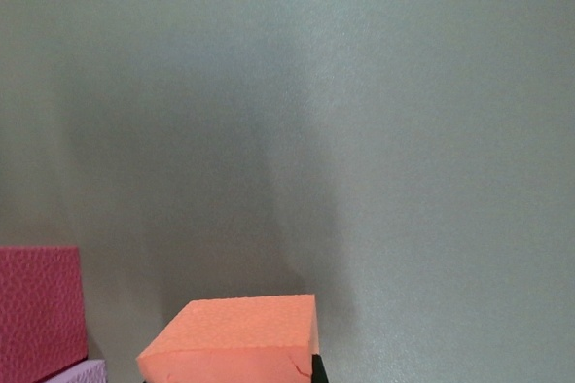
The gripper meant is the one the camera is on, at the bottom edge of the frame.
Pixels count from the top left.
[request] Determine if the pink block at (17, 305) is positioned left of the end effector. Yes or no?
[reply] Yes.
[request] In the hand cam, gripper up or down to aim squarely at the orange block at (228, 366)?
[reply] up
